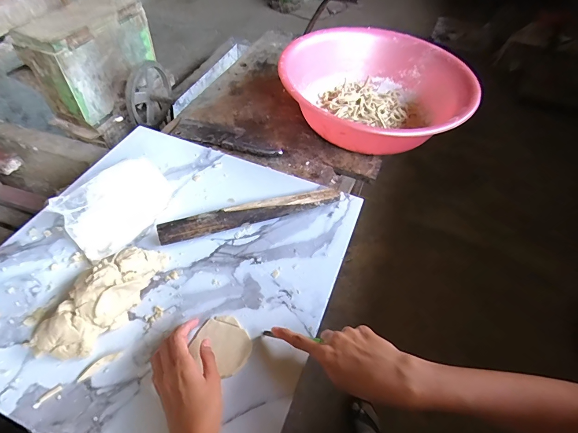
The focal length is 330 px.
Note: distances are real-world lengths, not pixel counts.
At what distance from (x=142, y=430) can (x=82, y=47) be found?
90.3cm

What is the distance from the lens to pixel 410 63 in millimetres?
795

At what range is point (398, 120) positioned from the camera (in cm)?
75.4

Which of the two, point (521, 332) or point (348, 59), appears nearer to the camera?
point (348, 59)

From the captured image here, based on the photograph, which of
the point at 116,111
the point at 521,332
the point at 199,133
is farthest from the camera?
the point at 521,332

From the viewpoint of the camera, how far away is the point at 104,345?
424 mm

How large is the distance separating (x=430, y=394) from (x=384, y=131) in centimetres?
40.9

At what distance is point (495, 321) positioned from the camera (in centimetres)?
141.0

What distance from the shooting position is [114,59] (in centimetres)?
94.7

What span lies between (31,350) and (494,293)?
157.0 centimetres

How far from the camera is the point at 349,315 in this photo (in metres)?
1.505

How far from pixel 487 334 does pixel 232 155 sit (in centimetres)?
140.1

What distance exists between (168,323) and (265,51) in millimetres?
814

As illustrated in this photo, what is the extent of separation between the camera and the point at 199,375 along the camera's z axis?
36.2 cm

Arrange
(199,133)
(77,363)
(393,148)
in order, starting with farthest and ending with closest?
(199,133) → (393,148) → (77,363)

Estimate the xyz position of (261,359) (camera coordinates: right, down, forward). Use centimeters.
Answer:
(-3.6, 18.6, 42.3)

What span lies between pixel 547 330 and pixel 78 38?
6.254 ft

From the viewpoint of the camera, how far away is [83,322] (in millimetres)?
407

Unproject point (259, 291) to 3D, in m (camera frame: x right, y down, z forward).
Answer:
(-0.043, 0.110, 0.482)

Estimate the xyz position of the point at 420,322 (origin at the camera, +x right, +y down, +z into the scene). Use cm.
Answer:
(61.4, 49.8, 152.6)

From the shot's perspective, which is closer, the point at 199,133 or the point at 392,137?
the point at 392,137

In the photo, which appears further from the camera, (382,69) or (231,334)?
(382,69)

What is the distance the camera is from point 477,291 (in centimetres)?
144.4
